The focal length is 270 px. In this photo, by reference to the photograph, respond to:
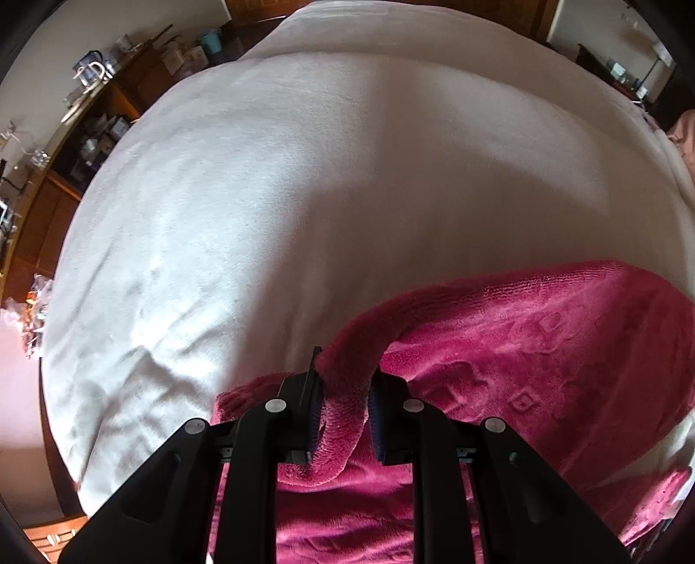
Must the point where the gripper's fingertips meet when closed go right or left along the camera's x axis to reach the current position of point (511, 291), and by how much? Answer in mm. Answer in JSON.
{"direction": "right", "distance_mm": 85}

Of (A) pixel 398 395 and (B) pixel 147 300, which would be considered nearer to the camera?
(A) pixel 398 395

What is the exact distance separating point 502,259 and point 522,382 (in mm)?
95

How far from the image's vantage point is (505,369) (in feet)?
0.541

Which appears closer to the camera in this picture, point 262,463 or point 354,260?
point 262,463

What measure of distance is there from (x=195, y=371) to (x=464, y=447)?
0.214 m

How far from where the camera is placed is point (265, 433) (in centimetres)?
6.5

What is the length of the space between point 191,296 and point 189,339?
0.125 feet

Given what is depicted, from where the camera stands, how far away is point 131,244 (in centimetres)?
19.8

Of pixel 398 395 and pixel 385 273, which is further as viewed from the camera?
pixel 385 273

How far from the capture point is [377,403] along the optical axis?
8.3cm

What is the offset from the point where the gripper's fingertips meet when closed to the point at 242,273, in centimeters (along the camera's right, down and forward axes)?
(-7.6, -4.4, 5.8)

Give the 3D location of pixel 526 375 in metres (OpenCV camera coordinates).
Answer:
(0.136, 0.067, 0.162)

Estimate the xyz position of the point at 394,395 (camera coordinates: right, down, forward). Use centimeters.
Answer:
(1.6, 3.7, 8.5)

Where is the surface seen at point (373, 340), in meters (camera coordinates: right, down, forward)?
(0.011, 0.022, 0.108)

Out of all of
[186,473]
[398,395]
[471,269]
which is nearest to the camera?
[186,473]

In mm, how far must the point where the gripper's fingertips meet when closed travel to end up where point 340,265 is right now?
73

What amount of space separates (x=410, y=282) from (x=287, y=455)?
13.8 centimetres

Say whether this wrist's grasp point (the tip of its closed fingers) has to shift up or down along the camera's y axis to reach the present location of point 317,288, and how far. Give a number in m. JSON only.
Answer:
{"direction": "up", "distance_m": 0.034}

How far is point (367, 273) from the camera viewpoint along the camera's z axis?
0.182 metres

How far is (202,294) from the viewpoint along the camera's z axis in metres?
0.191

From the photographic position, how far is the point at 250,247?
0.618 ft

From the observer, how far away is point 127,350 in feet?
0.650

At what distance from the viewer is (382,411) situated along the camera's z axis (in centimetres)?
7.8

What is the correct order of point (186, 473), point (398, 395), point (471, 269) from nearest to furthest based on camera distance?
point (186, 473) → point (398, 395) → point (471, 269)

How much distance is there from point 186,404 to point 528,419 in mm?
285

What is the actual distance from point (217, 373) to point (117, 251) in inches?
6.62
